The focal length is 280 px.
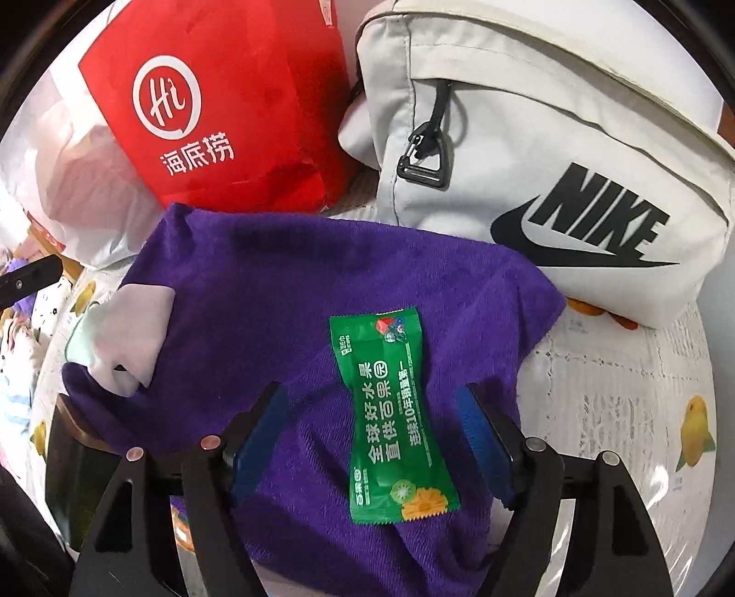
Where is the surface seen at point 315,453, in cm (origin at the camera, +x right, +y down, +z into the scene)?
(-3.2, 7.7, 13.8)

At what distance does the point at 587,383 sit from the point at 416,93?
0.688 feet

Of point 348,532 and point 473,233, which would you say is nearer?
point 348,532

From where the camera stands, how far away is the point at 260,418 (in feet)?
0.265

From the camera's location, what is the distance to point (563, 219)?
12.4cm

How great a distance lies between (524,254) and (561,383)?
0.085 m

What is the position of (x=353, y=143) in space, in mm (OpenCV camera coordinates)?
(-15, -123, 181)

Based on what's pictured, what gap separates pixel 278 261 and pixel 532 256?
0.181 metres

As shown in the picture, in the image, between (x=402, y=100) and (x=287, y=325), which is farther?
(x=287, y=325)

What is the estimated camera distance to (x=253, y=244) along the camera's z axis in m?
0.212

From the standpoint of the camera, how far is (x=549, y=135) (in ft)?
0.333

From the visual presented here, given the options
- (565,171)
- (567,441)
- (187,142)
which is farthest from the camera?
(187,142)

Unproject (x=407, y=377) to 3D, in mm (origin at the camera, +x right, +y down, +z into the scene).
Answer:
(19, 36, 152)

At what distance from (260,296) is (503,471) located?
0.192 meters

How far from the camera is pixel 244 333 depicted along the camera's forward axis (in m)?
0.188

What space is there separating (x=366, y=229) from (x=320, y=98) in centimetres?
11.4

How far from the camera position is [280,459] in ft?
0.453

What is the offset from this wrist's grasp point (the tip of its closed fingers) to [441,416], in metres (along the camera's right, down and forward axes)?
(0.034, 0.018, 0.008)

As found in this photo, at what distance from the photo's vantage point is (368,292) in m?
0.189

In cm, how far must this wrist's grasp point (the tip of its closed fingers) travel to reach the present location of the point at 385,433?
2.7

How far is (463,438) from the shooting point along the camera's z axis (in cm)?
12.5

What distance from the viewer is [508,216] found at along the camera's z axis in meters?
0.140

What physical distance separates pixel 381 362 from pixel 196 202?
24.5cm

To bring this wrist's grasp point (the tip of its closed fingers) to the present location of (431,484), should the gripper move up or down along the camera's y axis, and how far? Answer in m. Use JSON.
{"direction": "down", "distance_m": 0.046}

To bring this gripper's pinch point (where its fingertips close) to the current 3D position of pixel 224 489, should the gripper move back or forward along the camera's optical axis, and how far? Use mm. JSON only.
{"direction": "back", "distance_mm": 75}

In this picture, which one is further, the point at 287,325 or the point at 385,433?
the point at 287,325

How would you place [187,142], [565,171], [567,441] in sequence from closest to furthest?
1. [565,171]
2. [567,441]
3. [187,142]
